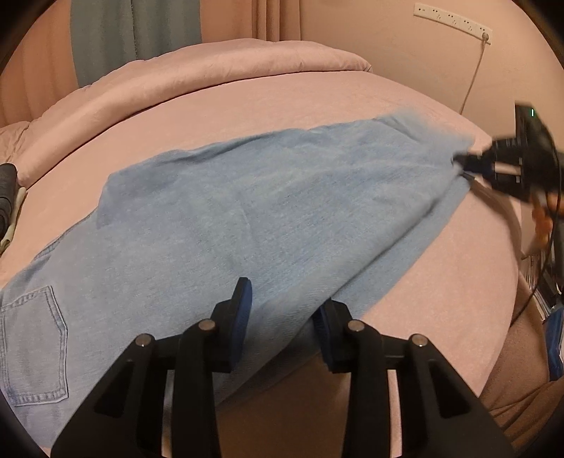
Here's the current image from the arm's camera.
Question: the pink bed at column 247, row 102 or the surface at column 403, row 80 nearer to camera
A) the surface at column 403, row 80
B) the pink bed at column 247, row 102
Answer: B

Question: Please tell me the depth of the surface at column 354, row 189 as seen from the camera.
A) 372 millimetres
B) 792 millimetres
C) 174 millimetres
D) 1688 millimetres
Answer: C

Question: Distance of the pants at column 268, row 211 from the lens?
A) 434 millimetres
B) 159 millimetres
C) 262 millimetres
Answer: B

Question: How far is the surface at column 276, row 151 from me, looking through this camera?
A) 374 millimetres
B) 212 millimetres
Answer: B

Question: checking depth order, the surface at column 406, row 151 or the surface at column 287, row 413 nearer the camera?
A) the surface at column 287, row 413
B) the surface at column 406, row 151
Answer: A

Question: What's the 3D distance the pink bed at column 247, row 102 to the surface at column 406, row 151?
A) 274 millimetres
B) 842 millimetres
C) 480 millimetres
Answer: A

Question: is the surface at column 359, row 334 nearer to camera compared to the surface at column 129, row 176
A) Yes
B) No
Answer: A

Question: What is the true 3D distance from the surface at column 359, row 334 to the pants at column 268, row 211?
A) 209 millimetres
B) 57 millimetres
C) 109 millimetres
D) 30 millimetres
Answer: C

